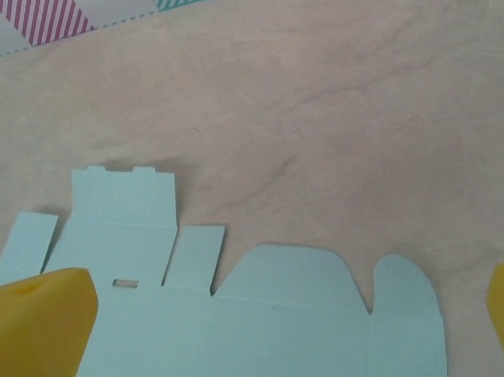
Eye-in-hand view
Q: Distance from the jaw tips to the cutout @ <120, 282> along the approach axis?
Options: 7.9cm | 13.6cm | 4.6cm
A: 13.6cm
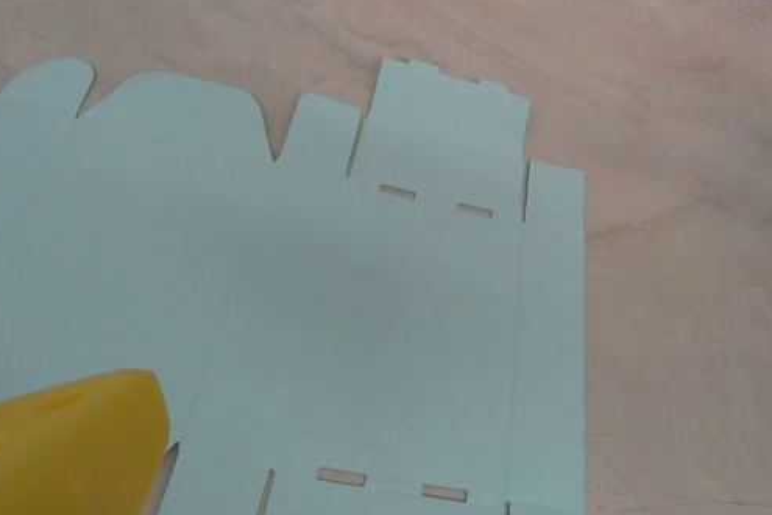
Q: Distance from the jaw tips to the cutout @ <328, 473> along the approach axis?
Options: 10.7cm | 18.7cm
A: 10.7cm
